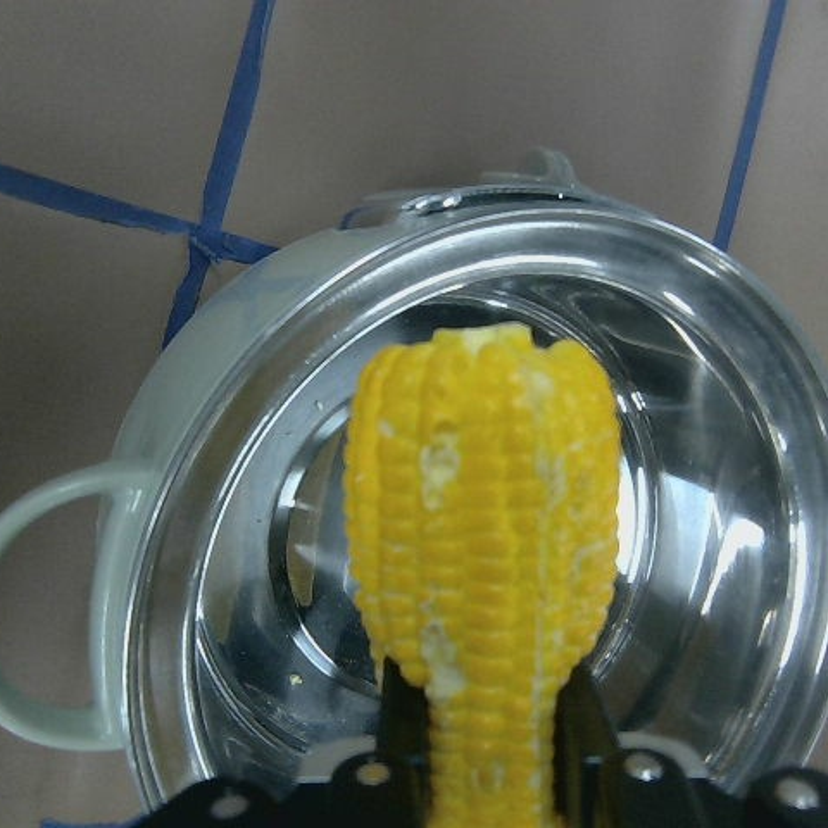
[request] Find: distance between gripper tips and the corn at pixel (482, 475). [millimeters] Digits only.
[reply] 54
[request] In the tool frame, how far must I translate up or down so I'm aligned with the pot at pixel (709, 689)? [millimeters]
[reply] 61 down
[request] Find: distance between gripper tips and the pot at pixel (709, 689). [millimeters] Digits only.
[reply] 178
